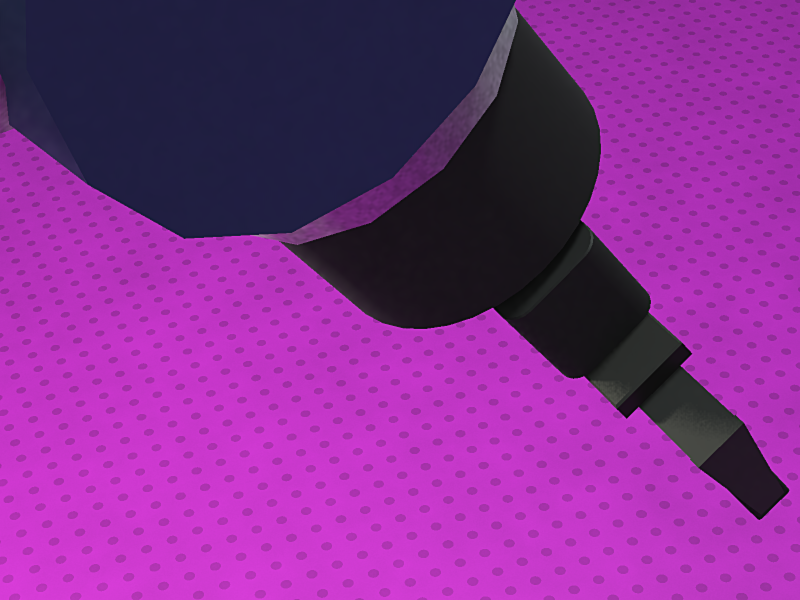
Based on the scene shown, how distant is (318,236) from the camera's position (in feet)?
0.980

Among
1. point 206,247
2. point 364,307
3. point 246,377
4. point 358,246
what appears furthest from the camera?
point 206,247

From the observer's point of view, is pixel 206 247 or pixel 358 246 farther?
pixel 206 247

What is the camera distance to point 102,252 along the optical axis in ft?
3.626

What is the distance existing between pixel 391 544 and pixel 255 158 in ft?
2.129

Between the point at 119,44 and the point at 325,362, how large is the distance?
2.570ft

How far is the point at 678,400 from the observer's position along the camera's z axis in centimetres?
33.3

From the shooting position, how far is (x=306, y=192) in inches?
10.19

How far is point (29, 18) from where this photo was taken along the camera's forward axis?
209mm

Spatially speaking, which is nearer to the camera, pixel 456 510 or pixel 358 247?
pixel 358 247

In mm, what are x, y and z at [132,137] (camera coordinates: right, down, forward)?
(-39, -24, 229)

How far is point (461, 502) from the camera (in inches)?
35.37

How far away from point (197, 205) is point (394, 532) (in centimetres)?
65.6

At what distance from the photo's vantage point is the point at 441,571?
85.9 cm

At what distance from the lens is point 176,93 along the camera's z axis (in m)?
0.231

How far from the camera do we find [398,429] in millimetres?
948

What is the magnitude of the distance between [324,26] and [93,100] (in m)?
0.041

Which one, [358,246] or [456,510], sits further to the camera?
[456,510]

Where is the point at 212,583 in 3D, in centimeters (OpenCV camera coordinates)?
(-10.3, 15.5, 86.2)

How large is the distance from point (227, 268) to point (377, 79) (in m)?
0.833

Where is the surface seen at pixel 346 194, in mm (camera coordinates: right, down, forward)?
(-9, -18, 265)

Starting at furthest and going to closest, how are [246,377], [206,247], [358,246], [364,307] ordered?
[206,247] > [246,377] > [364,307] > [358,246]

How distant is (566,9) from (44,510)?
0.662 meters
